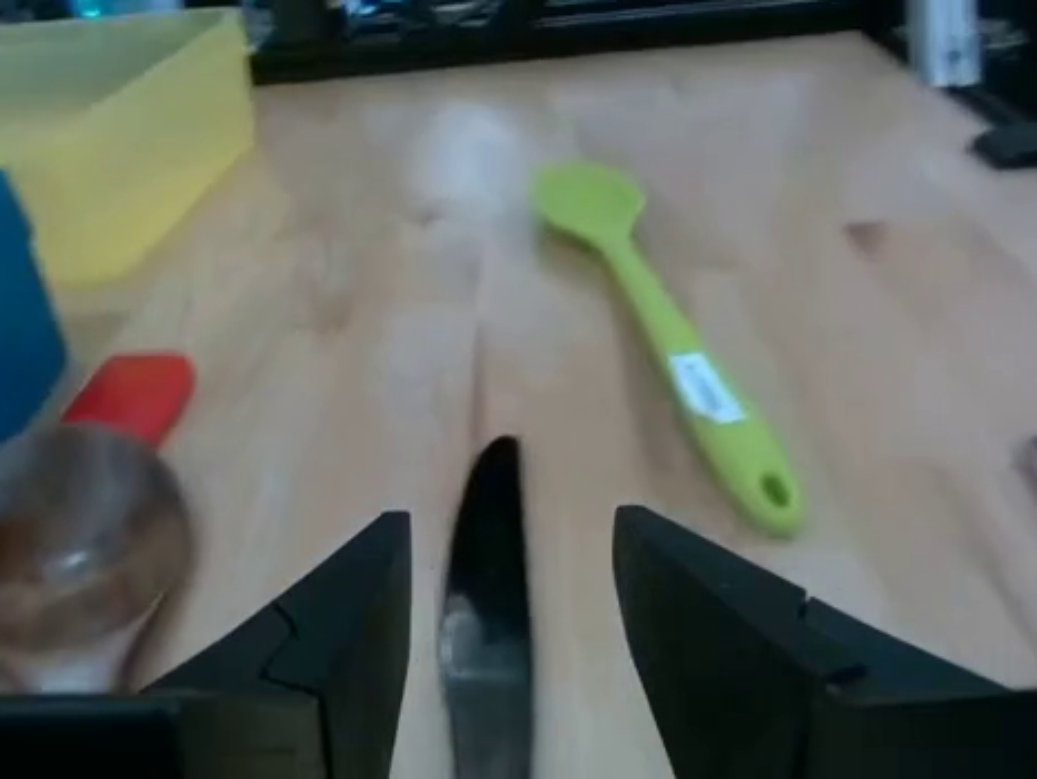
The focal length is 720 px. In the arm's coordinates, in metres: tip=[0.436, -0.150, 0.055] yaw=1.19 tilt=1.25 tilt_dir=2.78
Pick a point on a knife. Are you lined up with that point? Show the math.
Knife: at (486, 633)
Spot straight below the gripper: (508, 724)
Offset right in the image ~ -0.003 m
Offset up in the image ~ 0.021 m
Image right, in the arm's axes = (cos(yaw), sin(yaw)) = (cos(1.19), sin(1.19)) = (0.372, 0.928)
Image up, in the arm's axes = (-sin(yaw), cos(yaw)) = (-0.928, 0.372)
Move = offset right * image right + offset up * image up = -0.003 * (0.372, 0.928) + 0.021 * (-0.928, 0.372) = (-0.021, 0.005) m
Goal = tip + move = (0.436, -0.150) + (-0.021, 0.005) = (0.415, -0.145) m
Length of the move = sqrt((-0.021)**2 + 0.005**2) = 0.022 m
Lined up (within 0.02 m)? 0.022 >= 0.02, so no
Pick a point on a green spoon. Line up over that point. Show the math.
Green spoon: at (590, 201)
Spot straight below the gripper: (508, 724)
Offset right in the image ~ 0.048 m
Offset up in the image ~ 0.203 m
Image right, in the arm's axes = (cos(yaw), sin(yaw)) = (cos(1.19), sin(1.19)) = (0.372, 0.928)
Image up, in the arm's axes = (-sin(yaw), cos(yaw)) = (-0.928, 0.372)
Move = offset right * image right + offset up * image up = 0.048 * (0.372, 0.928) + 0.203 * (-0.928, 0.372) = (-0.171, 0.120) m
Goal = tip + move = (0.436, -0.150) + (-0.171, 0.120) = (0.265, -0.030) m
Length of the move = sqrt((-0.171)**2 + 0.120**2) = 0.209 m
Lined up to begin with (within 0.02 m)? 0.209 >= 0.02, so no
